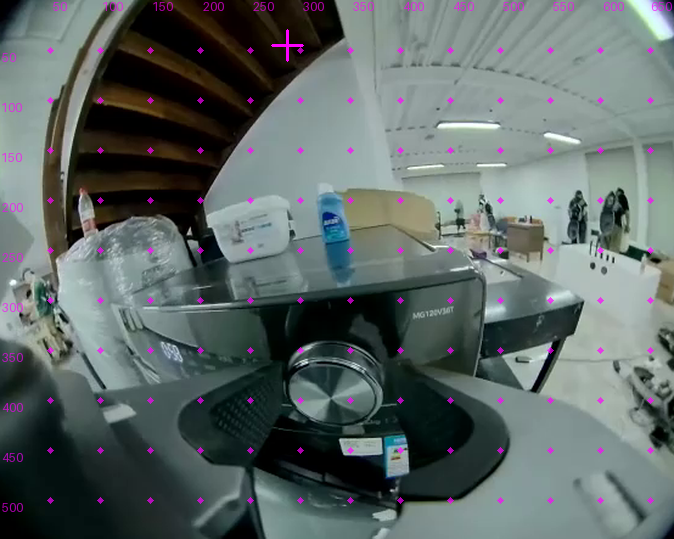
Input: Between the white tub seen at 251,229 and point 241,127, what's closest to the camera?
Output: The white tub seen at 251,229
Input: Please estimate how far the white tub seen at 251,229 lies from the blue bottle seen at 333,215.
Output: 16 cm
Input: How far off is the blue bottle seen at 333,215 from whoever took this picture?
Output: 33 cm
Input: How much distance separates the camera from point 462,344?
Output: 10 cm
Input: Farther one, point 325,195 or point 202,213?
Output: Point 202,213
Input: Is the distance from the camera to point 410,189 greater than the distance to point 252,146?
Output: Yes
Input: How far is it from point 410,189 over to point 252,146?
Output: 446 cm
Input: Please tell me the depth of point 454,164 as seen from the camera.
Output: 401 cm
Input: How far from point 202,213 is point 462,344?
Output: 230 cm
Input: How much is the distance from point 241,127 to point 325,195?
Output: 170 cm
